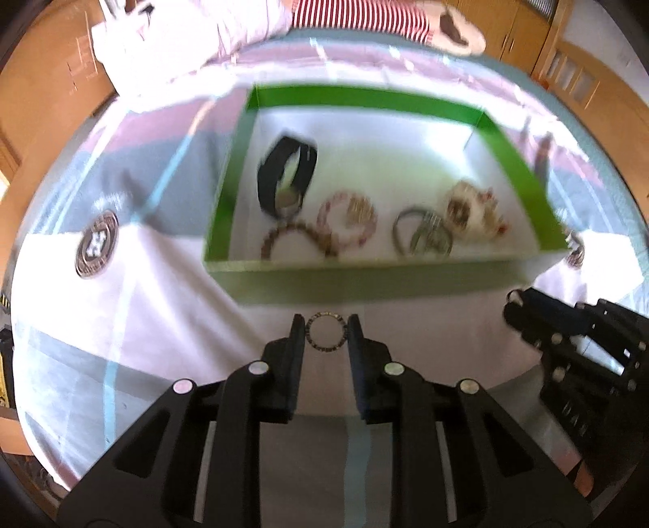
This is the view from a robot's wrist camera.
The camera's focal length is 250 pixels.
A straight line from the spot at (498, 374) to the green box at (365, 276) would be 156 mm long.
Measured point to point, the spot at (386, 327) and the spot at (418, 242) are 82 mm apart.
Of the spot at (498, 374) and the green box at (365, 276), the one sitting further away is the spot at (498, 374).
